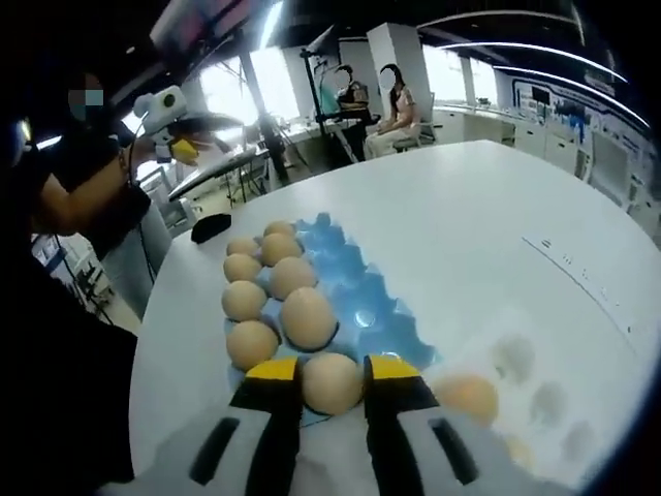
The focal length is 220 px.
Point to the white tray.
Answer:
(537, 382)

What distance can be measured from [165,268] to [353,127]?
6.960 ft

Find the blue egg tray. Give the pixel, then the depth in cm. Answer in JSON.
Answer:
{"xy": [365, 281], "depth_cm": 19.0}

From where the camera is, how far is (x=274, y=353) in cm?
13.8

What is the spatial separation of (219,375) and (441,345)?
19.5cm

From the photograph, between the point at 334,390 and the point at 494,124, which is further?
the point at 494,124

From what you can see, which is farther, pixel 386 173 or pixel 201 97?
pixel 201 97

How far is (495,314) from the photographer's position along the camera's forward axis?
0.509ft

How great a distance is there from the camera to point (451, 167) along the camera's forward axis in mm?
437

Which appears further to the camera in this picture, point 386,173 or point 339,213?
point 386,173

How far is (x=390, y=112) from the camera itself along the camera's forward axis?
184.9 centimetres

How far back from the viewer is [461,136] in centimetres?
220.4

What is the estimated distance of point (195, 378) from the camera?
16.2 centimetres

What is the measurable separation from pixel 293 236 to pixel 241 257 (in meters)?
0.068

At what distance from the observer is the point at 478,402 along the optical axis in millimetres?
72

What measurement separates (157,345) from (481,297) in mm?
388

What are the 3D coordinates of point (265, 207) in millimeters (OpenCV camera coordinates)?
(-146, -102, 446)

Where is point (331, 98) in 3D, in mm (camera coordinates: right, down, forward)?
(-21, -1191, 1353)

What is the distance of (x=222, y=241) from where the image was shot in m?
0.372
